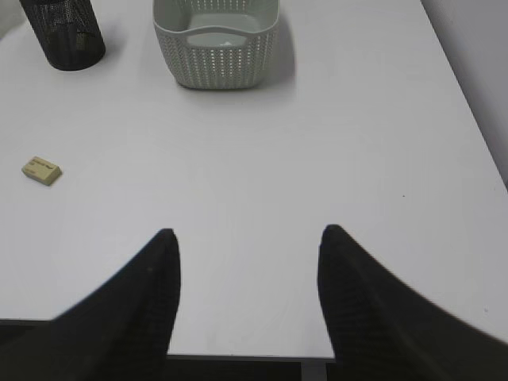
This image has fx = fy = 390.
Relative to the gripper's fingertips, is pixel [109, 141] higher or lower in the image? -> higher
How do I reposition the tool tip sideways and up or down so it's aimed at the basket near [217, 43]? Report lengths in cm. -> 3.2 cm left, 2.6 cm up
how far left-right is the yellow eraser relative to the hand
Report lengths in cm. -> 20.9 cm left
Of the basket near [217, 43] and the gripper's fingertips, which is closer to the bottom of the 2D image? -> the gripper's fingertips
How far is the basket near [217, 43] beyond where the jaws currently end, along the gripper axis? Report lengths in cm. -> 37.5 cm
